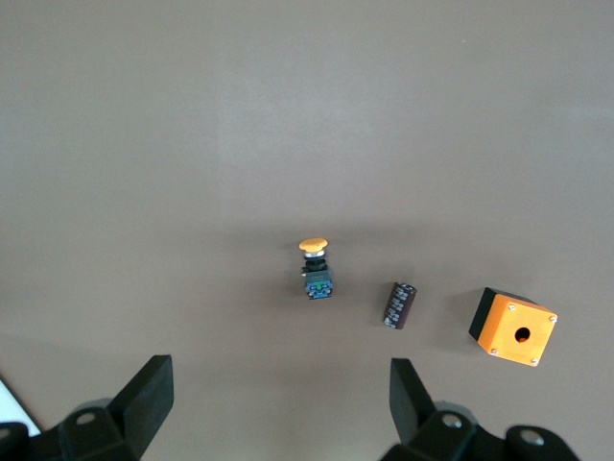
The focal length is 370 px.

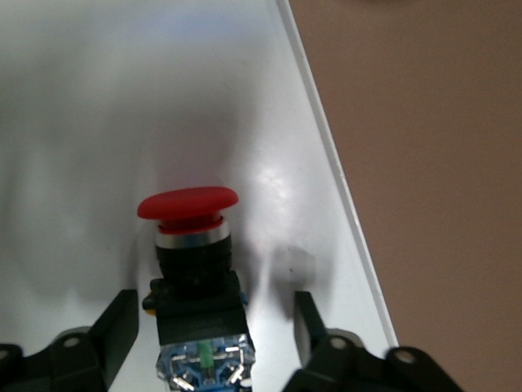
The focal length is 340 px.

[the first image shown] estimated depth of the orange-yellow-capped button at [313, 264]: 514 millimeters
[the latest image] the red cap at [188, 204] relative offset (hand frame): left by 8 millimeters, up by 56 millimeters and back by 36 millimeters
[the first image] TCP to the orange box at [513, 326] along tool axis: 311 millimeters
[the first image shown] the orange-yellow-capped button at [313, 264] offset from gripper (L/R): right by 21 millimeters
